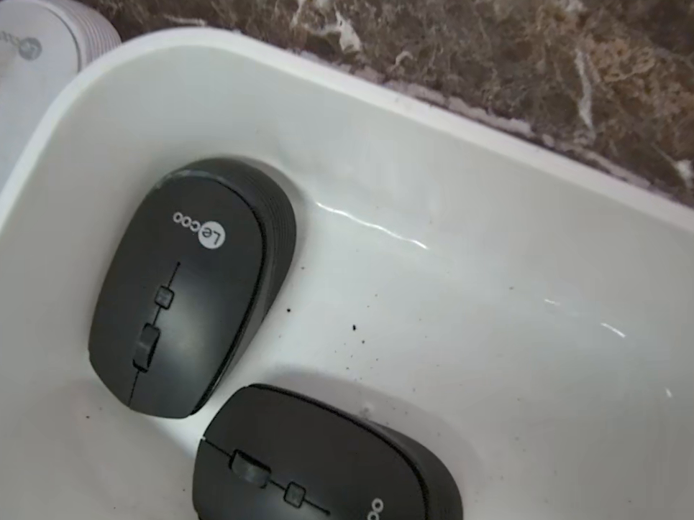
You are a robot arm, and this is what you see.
The black mouse at (206, 251) is at a depth of one hundred seventy-three millimetres.
The true width of the black mouse at (206, 251) is sixty millimetres.
Tip to tip, the black mouse at (206, 251) measures about ninety-six millimetres.
